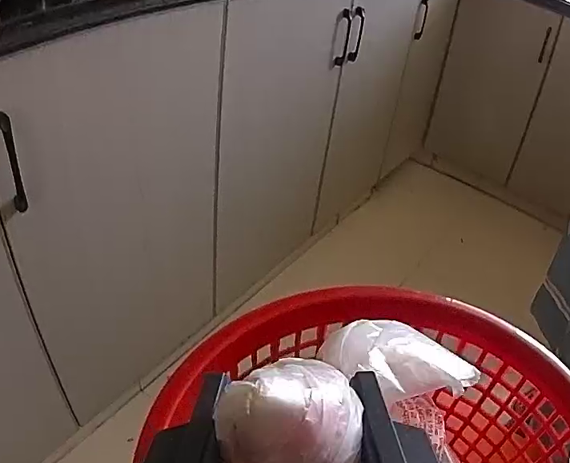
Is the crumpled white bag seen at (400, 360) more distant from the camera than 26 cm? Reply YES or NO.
NO
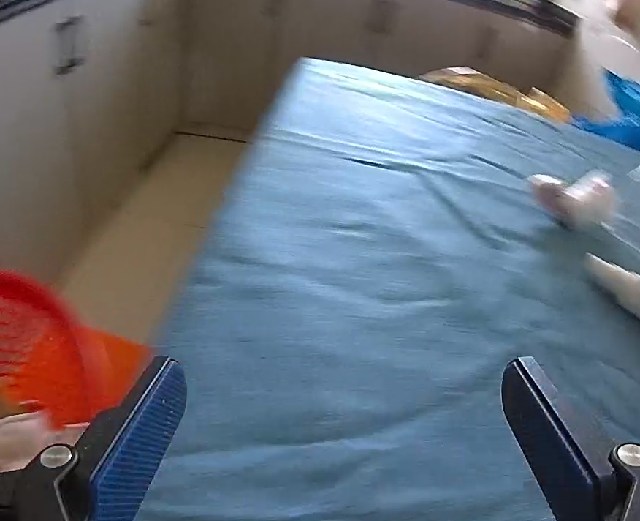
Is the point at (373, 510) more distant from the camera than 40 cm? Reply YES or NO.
NO
